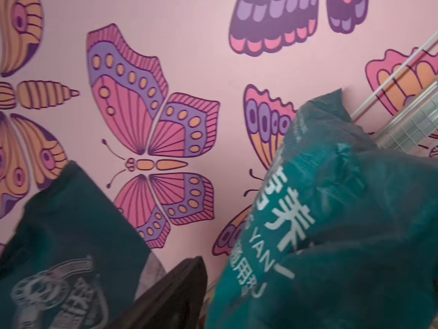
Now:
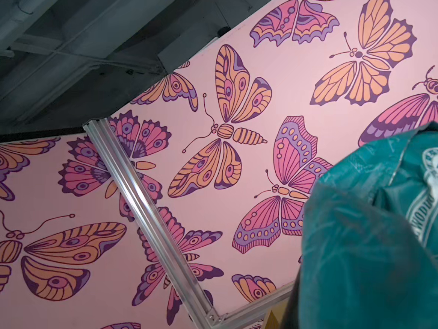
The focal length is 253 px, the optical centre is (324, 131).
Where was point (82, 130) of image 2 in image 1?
out of view
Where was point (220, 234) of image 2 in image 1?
hidden
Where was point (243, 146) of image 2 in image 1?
[46, 113]
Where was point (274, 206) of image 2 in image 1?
[142, 191]
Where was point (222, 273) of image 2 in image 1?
hidden
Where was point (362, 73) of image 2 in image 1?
out of view
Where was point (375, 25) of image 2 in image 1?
out of view
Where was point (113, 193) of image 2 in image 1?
out of view
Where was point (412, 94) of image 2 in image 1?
out of view
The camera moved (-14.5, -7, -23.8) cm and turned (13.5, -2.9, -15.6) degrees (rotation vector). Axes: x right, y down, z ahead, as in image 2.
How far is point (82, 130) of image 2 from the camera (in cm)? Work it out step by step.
Same point in image 1: out of view, so can't triangulate
Depth by eye ≈ 60.7 cm
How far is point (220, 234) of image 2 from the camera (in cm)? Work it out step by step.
Same point in image 1: hidden, so can't triangulate
Depth by eye ≈ 61.3 cm
